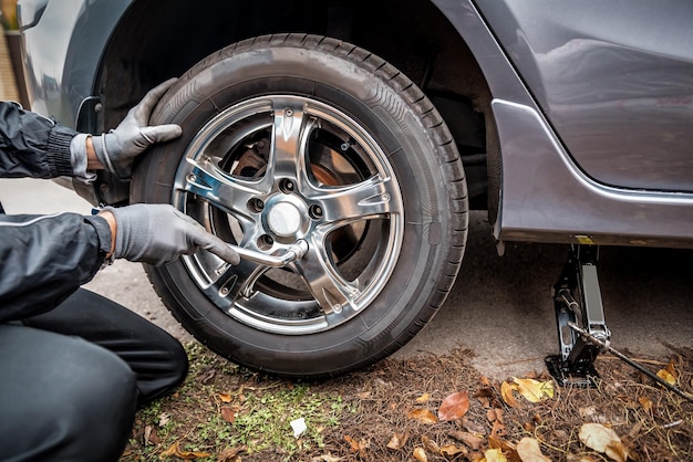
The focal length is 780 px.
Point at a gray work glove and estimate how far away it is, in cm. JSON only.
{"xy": [163, 234], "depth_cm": 125.4}
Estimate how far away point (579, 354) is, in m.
1.369
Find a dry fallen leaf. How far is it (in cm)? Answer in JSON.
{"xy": [183, 453], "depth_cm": 128.3}
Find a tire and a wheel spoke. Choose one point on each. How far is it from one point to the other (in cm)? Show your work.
Tire: pixel (317, 193), depth: about 134.3 cm
Wheel spoke: pixel (358, 202), depth: about 132.4 cm
Difference in the image plane: about 7.2 cm
Depth difference = 134.3 - 132.4 = 1.9 cm
Distance = sqrt(difference in the image plane^2 + depth difference^2) = sqrt(7.2^2 + 1.9^2) = 7.4 cm
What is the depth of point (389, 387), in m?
1.410
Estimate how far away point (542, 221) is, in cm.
122.3
